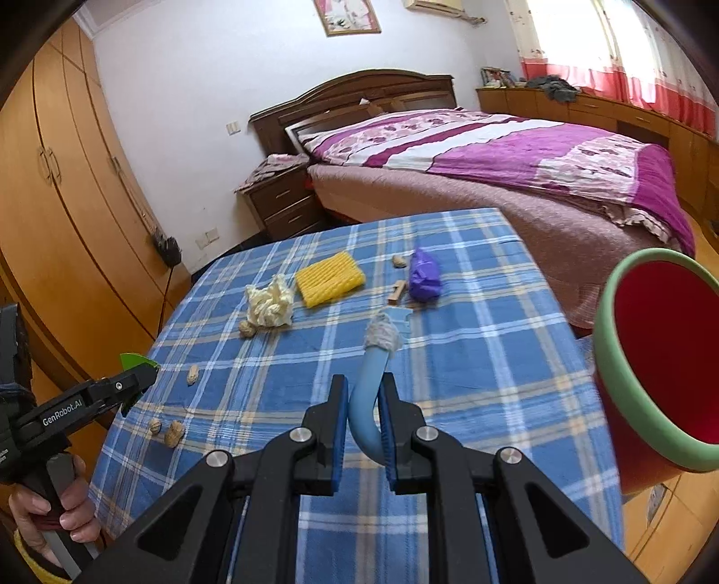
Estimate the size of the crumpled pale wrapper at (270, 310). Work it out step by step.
Real span ≈ 5.2 cm
Opposite edges: (269, 282), (271, 328)
Apparent span = √((271 - 269)² + (328 - 282)²) = 46 px
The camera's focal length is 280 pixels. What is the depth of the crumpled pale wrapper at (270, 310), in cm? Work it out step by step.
Depth = focal length × real span / apparent span = 280 × 5.2 / 46 = 31.7 cm
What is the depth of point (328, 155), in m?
1.54
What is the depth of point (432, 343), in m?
0.23
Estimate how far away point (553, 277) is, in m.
0.59
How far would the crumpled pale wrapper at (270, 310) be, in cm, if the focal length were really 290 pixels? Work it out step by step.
Depth = focal length × real span / apparent span = 290 × 5.2 / 46 = 32.8 cm
